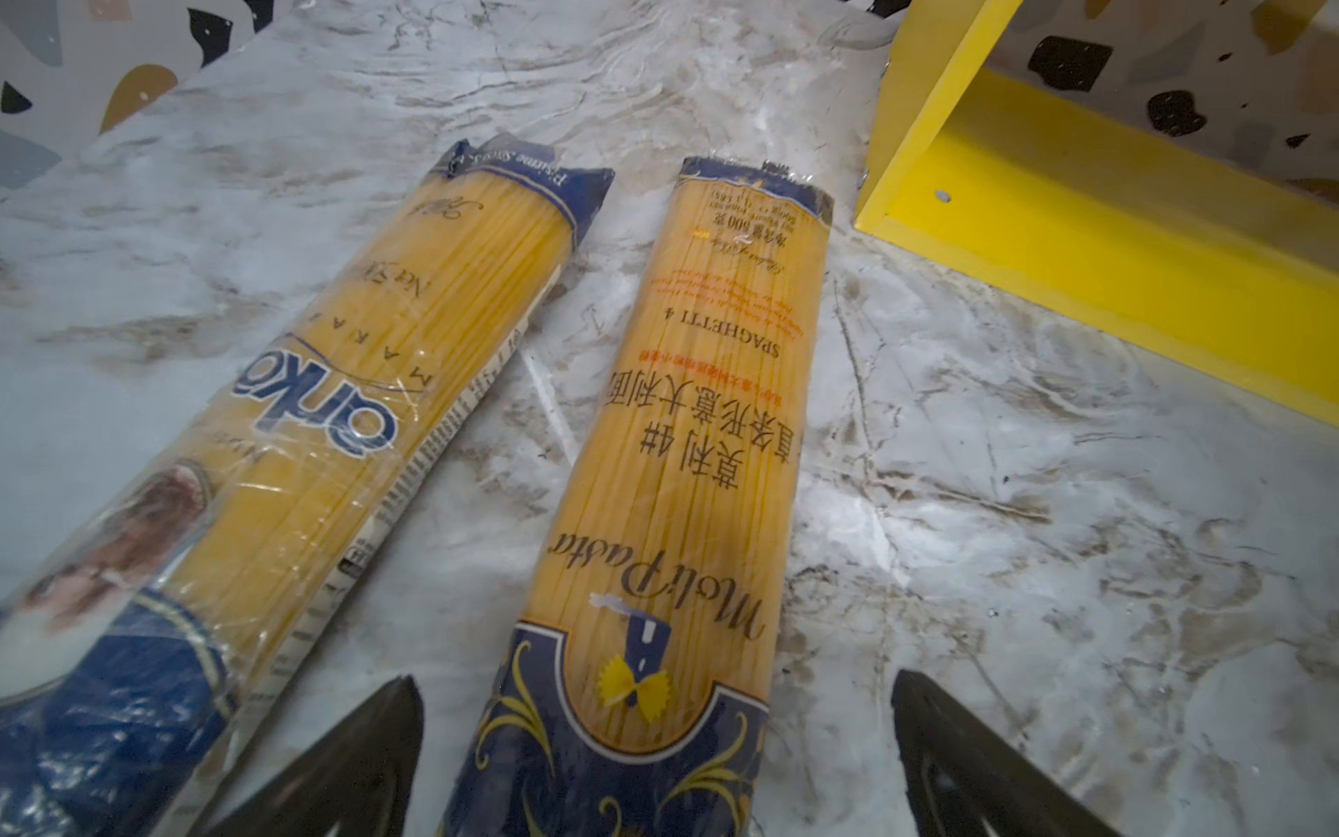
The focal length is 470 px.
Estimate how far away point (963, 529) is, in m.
0.189
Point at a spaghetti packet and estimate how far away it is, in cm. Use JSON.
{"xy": [616, 742], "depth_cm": 11.4}
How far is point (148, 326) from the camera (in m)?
0.171
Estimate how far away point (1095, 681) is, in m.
0.172
